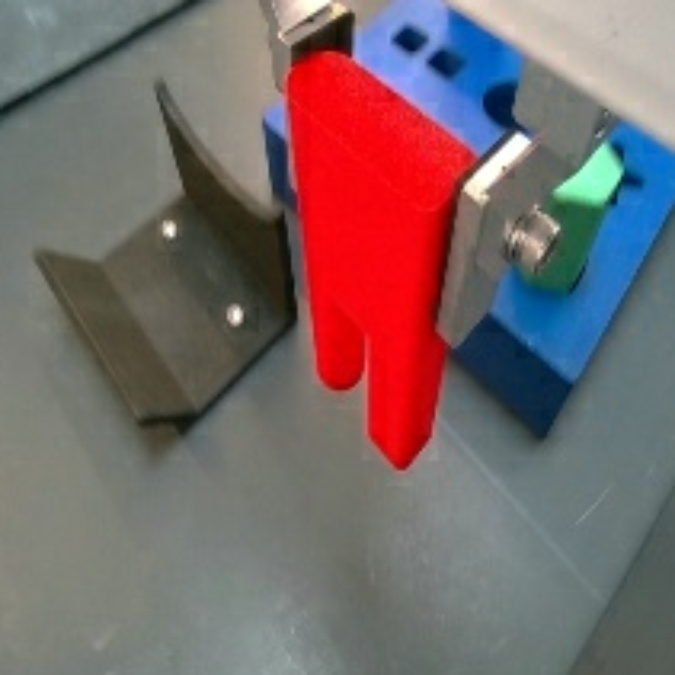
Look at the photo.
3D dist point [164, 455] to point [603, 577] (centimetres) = 24.0
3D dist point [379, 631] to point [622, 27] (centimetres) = 22.9
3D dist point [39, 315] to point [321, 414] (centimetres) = 19.4
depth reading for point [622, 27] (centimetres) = 6.0
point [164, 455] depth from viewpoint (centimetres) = 28.6
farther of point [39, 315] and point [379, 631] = point [39, 315]
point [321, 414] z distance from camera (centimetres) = 29.5
